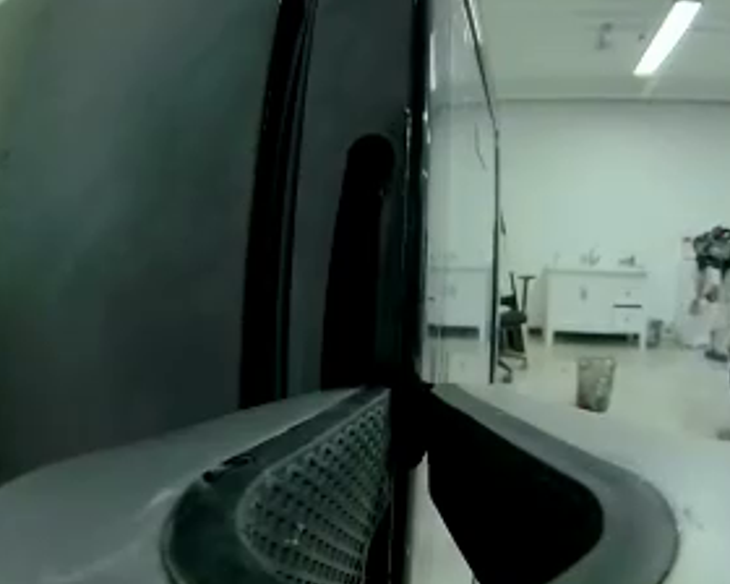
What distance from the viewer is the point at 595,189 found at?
358.7 cm

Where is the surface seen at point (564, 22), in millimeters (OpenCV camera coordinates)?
(1858, -2429, 2783)

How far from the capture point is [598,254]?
11.918 feet

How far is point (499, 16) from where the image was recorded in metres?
2.86

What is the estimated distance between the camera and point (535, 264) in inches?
150.87

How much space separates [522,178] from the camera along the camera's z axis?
3807 mm

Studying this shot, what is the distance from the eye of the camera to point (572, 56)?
11.129ft

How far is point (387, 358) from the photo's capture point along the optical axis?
11.5 cm

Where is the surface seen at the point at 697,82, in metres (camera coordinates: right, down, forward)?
(3.739, -2.152, 3.078)

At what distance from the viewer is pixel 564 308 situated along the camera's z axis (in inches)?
145.60

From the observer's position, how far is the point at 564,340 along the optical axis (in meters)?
3.77

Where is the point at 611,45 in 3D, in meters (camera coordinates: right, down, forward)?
(2.544, -2.420, 3.030)
